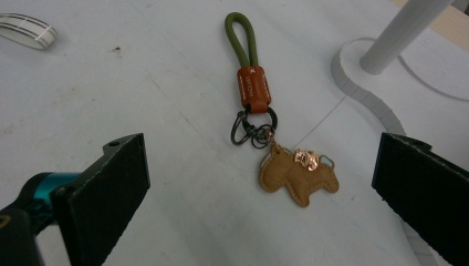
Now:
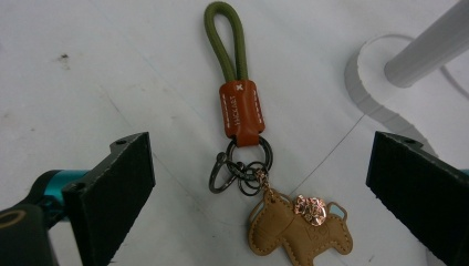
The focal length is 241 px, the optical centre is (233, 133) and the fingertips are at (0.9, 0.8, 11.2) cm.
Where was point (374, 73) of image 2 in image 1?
[352, 64]
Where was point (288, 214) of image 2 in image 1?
[289, 162]
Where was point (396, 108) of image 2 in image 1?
[368, 87]
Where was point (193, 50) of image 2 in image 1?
[215, 46]
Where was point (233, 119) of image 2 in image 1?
[248, 92]
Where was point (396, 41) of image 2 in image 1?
[367, 42]
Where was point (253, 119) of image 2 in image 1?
[263, 94]
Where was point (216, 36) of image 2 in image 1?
[234, 35]
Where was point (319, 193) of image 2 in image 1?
[313, 149]
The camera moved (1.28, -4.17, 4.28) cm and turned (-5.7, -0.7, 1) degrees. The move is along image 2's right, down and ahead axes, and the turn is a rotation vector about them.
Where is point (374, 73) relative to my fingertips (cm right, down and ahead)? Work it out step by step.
Same point in image 1: (352, 64)
Lens distortion: small
Without the rotation = (352, 64) rotated by (5.7, 0.7, -1) degrees = (358, 34)
Parallax in y = 34 - 73 = -39 px
Pixels from centre = 34 - 133 = -99 px
Depth = (focal length * move down - pixels from centre * move ahead) / parallax = (241 * (-4.17) - (-99) * 4.28) / (-39) = (-1004.97 - (-423.72)) / (-39) = -581.25 / (-39) = 14.9 cm
Right of the camera = (x - centre x) * depth / focal length = (374 - 233) * 14.9 / 241 = 8.7 cm
Down from the camera = (y - centre y) * depth / focal length = (73 - 133) * 14.9 / 241 = -3.7 cm
Offset = (right, down, depth) - fingertips = (8.7, -3.7, 14.9) - (0.9, 0.8, 11.2) = (7.8, -4.5, 3.7) cm
Would closing now pinch that exact spot? no
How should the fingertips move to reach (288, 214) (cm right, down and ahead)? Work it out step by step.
Same point in image 1: (289, 162)
Lens distortion: small
Without the rotation = (289, 162) rotated by (5.7, 0.7, -1) degrees = (292, 137)
Parallax in y = 137 - 214 = -77 px
Pixels from centre = 137 - 133 = 4 px
Depth = (focal length * move down - pixels from centre * move ahead) / parallax = (241 * (-4.17) - 4 * 4.28) / (-77) = (-1004.97 - 17.12) / (-77) = -1022.09 / (-77) = 13.3 cm
Right of the camera = (x - centre x) * depth / focal length = (288 - 233) * 13.3 / 241 = 3.0 cm
Down from the camera = (y - centre y) * depth / focal length = (214 - 133) * 13.3 / 241 = 4.5 cm
Offset = (right, down, depth) - fingertips = (3.0, 4.5, 13.3) - (0.9, 0.8, 11.2) = (2.1, 3.7, 2.1) cm
Would closing now pinch that exact spot? no
